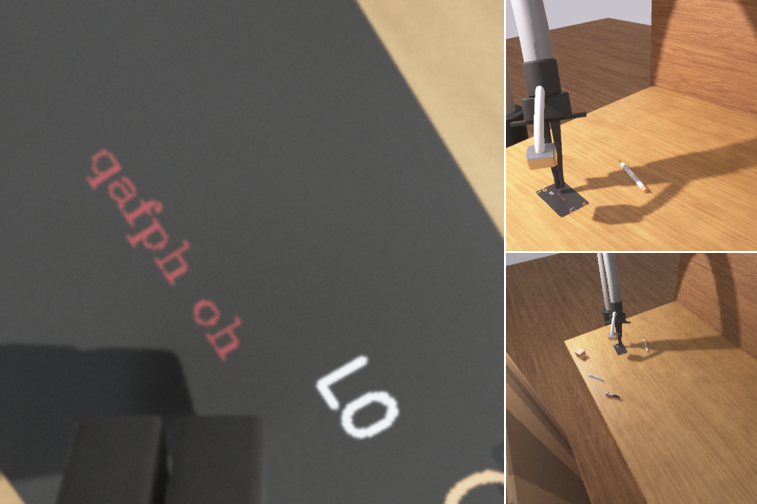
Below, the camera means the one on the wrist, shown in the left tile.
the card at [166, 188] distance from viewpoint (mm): 89
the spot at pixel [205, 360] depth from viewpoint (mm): 93
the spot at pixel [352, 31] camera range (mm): 83
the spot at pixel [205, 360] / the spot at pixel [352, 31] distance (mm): 34
